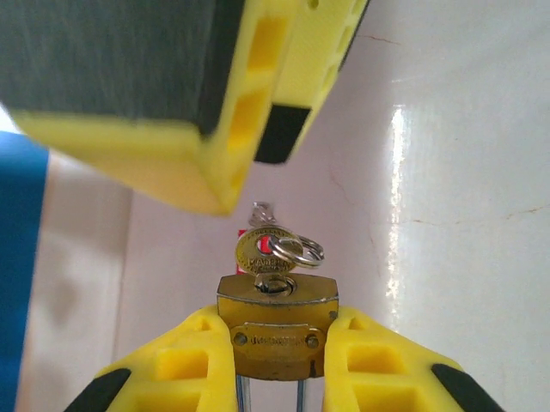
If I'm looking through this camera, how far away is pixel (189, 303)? That's 15.8 inches.
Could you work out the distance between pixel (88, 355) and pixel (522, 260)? About 24.2 inches.
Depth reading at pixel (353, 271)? Roughly 9.3 inches from the viewpoint.
